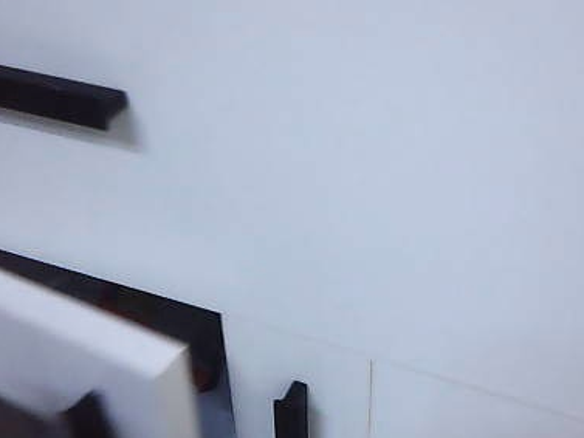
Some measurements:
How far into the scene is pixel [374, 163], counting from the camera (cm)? 22.5 cm
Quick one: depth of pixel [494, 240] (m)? 0.223 m
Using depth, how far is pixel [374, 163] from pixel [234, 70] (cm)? 5.4 cm
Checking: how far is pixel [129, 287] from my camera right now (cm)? 31.7 cm
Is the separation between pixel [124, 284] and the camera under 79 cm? Yes
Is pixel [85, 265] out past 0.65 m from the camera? No
